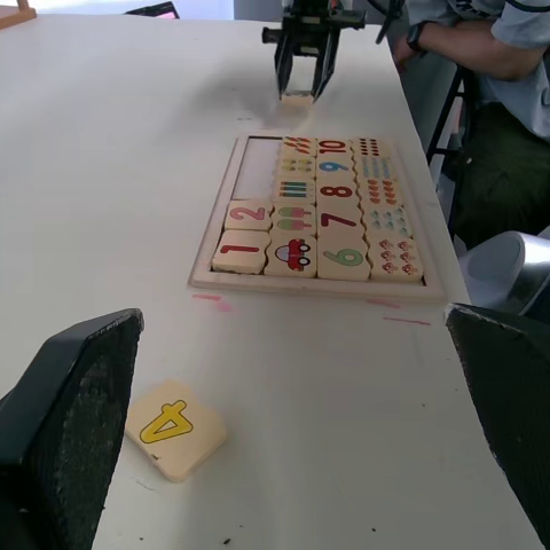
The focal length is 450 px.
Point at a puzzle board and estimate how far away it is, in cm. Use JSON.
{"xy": [325, 222], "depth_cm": 27.2}
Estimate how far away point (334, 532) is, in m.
0.143
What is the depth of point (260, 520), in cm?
14.6
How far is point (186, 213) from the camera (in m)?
0.295
